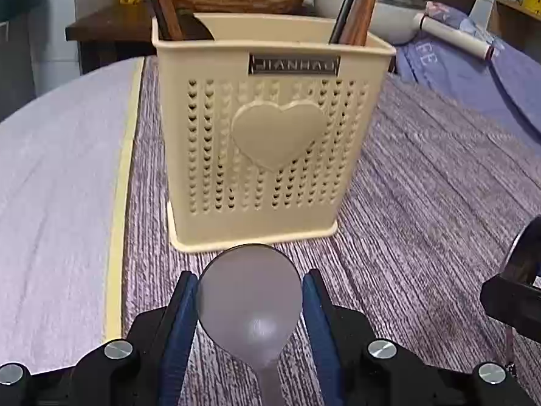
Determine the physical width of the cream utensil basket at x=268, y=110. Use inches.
About 5.1 in.
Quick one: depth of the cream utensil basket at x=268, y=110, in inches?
That's 8.2 in.
